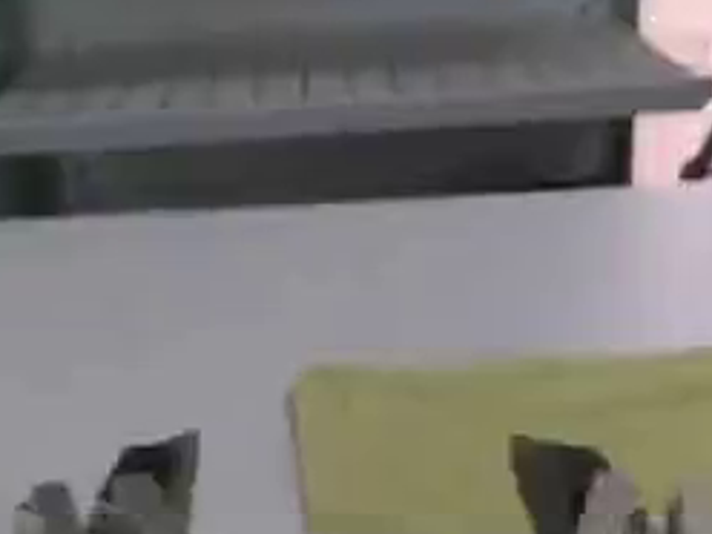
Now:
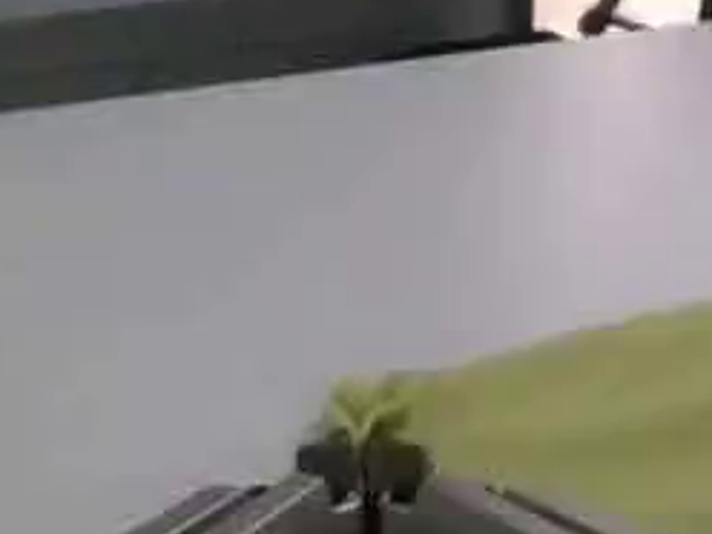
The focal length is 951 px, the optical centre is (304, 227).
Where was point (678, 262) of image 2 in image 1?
[559, 323]
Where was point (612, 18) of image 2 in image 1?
[709, 167]
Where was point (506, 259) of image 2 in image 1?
[459, 314]
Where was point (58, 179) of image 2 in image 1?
[210, 250]
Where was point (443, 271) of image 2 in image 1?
[419, 316]
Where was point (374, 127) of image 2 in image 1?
[410, 235]
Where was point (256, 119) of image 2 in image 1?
[337, 224]
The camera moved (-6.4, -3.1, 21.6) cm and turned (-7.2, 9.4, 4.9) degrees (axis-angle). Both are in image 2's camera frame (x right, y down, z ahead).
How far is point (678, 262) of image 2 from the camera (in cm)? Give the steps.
In image 1: (559, 323)
Lens distortion: small
Corrected for the turn = (559, 323) rotated by (7.2, -9.4, -4.9) degrees = (399, 187)
Parallax in x = 399 - 678 = -279 px
Pixels from centre = 399 - 304 = 95 px
Depth = (focal length * move right - pixels from centre * move ahead) / parallax = (951 * (-6.4) - 95 * 21.6) / (-279) = (-6086.4 - 2052) / (-279) = -8138.4 / (-279) = 29.2 cm
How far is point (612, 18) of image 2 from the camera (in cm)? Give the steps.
In image 1: (709, 167)
Lens distortion: small
Corrected for the turn = (709, 167) rotated by (7.2, -9.4, -4.9) degrees = (529, 25)
Parallax in x = 529 - 612 = -83 px
Pixels from centre = 529 - 304 = 225 px
Depth = (focal length * move right - pixels from centre * move ahead) / parallax = (951 * (-6.4) - 225 * 21.6) / (-83) = (-6086.4 - 4860) / (-83) = -10946.4 / (-83) = 131.9 cm
